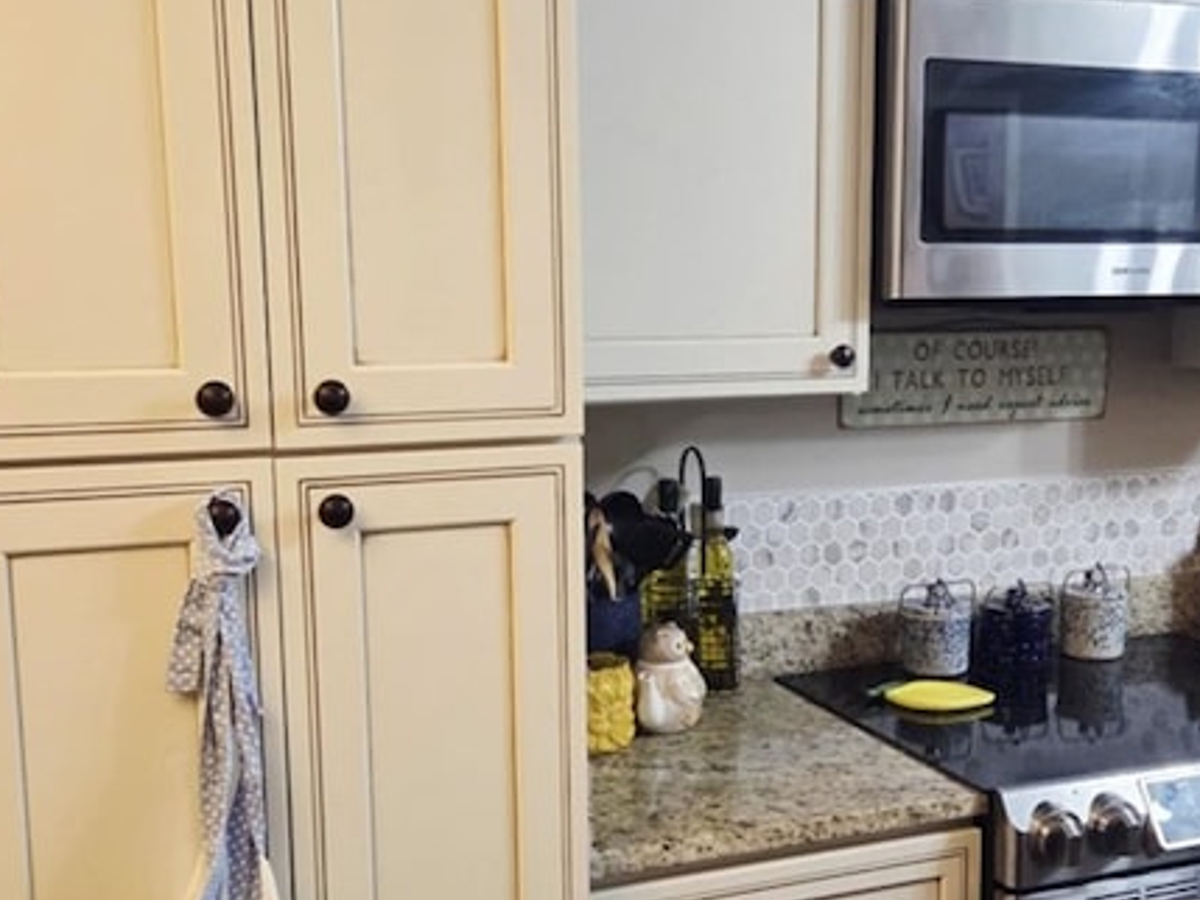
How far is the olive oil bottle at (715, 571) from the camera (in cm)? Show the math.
Edges: (718, 477), (716, 691)
True size ≈ 32.2 cm
Size in the image = √((718 - 716)² + (691 - 477)²) = 214 px
Focal length ≈ 1530 px
Distance = focal length × true size / size in the image = 1530 × 32.2 / 214 = 230.2 cm
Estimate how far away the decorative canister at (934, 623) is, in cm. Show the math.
Edges: (936, 578), (936, 680)
True size ≈ 15.9 cm
Size in the image = 680 - 578 = 102 px
Distance = focal length × true size / size in the image = 1530 × 15.9 / 102 = 238.5 cm
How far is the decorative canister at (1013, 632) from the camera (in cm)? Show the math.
Edges: (1013, 584), (1013, 694)
True size ≈ 17.3 cm
Size in the image = 694 - 584 = 110 px
Distance = focal length × true size / size in the image = 1530 × 17.3 / 110 = 240.6 cm
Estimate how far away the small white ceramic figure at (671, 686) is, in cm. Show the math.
Edges: (669, 621), (672, 734)
True size ≈ 15.6 cm
Size in the image = √((672 - 669)² + (734 - 621)²) = 113 px
Distance = focal length × true size / size in the image = 1530 × 15.6 / 113 = 211.2 cm
